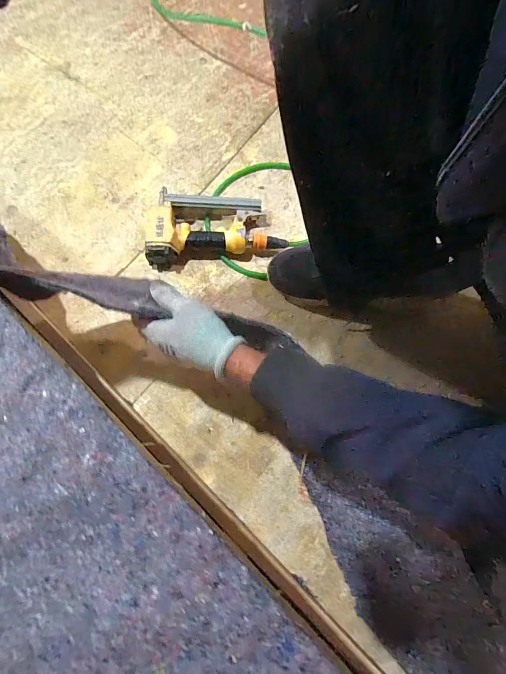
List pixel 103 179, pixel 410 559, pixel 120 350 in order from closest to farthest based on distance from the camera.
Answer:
1. pixel 410 559
2. pixel 120 350
3. pixel 103 179

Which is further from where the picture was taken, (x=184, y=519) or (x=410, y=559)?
(x=410, y=559)

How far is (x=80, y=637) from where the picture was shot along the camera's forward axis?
0.216 meters

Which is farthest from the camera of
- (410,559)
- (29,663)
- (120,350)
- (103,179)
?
(103,179)

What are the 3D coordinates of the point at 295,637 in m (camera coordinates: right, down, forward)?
(0.032, 0.240, 0.230)

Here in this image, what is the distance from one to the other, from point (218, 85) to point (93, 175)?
0.327m

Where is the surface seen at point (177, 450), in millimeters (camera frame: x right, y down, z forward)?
(-120, 180, 462)

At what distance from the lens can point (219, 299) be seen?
562 millimetres

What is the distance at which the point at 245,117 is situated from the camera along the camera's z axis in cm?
69.4

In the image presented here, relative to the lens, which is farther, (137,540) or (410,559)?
(410,559)

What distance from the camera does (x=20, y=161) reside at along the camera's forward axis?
2.016ft

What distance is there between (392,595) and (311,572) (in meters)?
0.101

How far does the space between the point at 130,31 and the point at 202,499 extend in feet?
3.152

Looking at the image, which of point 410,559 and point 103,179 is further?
point 103,179

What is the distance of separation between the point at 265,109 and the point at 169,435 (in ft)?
2.182

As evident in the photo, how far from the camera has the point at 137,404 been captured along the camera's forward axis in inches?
19.05

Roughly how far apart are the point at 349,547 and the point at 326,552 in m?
0.040

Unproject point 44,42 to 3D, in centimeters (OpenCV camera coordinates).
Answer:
(-45.7, -62.3, 71.4)

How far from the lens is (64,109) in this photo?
0.658m

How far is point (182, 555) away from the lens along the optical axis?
0.242m

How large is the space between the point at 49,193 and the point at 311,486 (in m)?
0.688

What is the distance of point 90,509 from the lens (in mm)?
247

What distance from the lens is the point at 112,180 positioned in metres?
0.614
